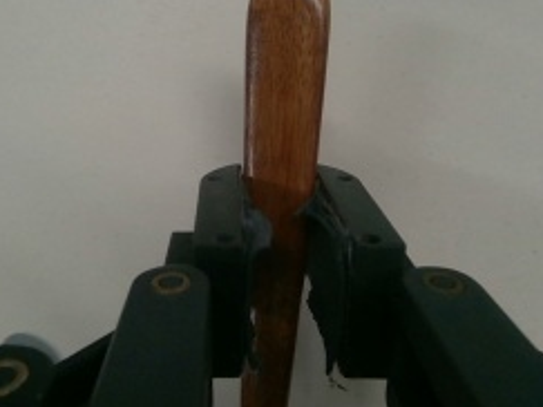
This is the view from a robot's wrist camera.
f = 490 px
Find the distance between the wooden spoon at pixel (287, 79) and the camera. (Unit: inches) approximately 3.3 in
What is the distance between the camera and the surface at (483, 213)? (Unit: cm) approximately 12.6 cm
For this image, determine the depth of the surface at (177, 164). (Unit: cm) approximately 14.2 cm
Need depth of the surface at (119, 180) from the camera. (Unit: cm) approximately 14.5 cm
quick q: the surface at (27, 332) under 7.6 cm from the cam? no
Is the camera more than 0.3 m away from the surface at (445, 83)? no
